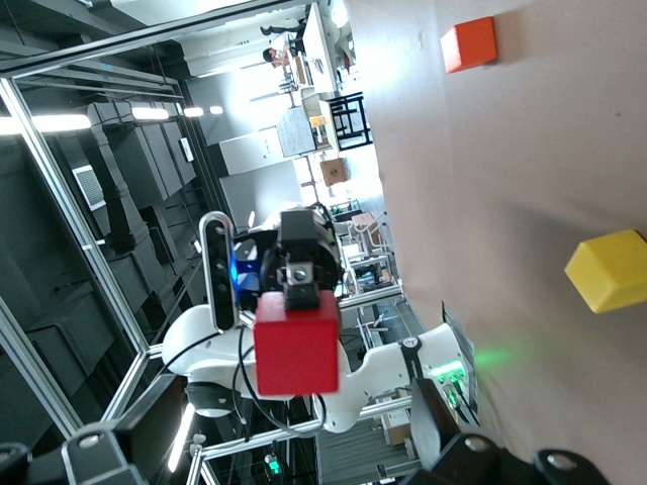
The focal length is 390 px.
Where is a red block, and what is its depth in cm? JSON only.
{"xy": [313, 373], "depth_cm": 32.8}
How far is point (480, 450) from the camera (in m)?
0.10
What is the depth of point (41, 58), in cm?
125.1
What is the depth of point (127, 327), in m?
1.60
